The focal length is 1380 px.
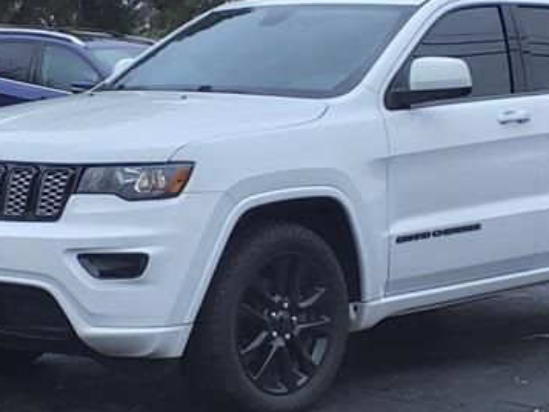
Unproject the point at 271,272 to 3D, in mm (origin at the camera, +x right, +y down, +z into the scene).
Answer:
(-13, 273, 5640)

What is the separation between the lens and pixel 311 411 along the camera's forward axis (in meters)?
5.89

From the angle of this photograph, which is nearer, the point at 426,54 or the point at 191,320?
the point at 191,320

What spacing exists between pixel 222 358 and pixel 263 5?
238 cm

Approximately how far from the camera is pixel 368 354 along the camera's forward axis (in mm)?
7160

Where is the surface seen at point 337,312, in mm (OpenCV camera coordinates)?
(266, 451, 5823)

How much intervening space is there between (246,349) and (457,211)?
52.5 inches

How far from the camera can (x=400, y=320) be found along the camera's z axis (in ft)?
26.4

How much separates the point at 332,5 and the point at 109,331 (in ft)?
7.63

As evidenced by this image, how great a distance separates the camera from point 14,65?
48.1ft

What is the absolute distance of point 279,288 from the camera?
5672 millimetres

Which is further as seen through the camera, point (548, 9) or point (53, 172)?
point (548, 9)

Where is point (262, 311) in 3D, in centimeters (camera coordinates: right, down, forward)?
(-5, 43, 562)

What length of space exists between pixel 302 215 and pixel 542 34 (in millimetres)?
1988

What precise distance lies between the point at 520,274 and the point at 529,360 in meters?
0.56

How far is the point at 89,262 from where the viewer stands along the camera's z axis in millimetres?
5224

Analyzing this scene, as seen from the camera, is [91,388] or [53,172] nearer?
[53,172]

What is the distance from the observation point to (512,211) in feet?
21.6

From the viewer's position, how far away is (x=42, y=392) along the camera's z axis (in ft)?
20.9

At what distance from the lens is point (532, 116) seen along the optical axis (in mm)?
6711

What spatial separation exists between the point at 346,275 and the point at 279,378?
567 mm
